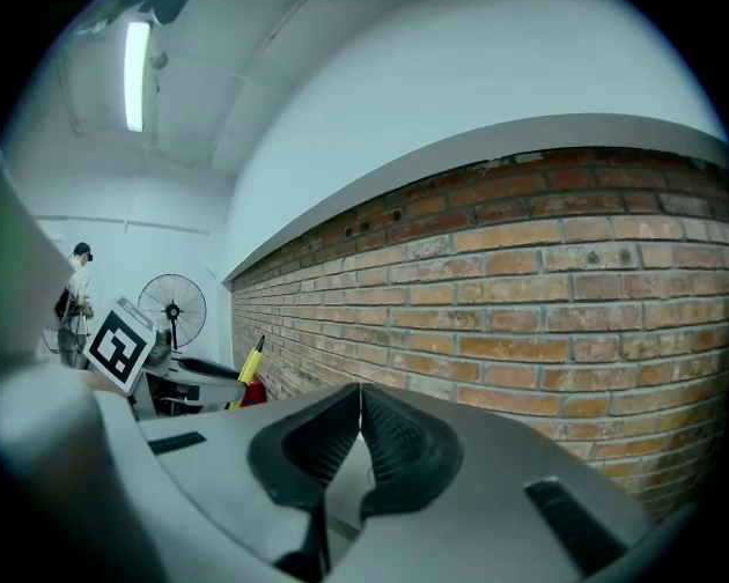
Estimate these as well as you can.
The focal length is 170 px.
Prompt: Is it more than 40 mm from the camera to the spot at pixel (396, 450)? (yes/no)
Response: Yes.

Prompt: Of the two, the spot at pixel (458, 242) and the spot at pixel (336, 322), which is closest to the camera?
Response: spot at pixel (458, 242)

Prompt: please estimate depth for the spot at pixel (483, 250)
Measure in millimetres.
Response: 326

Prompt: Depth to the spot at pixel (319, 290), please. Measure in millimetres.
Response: 676

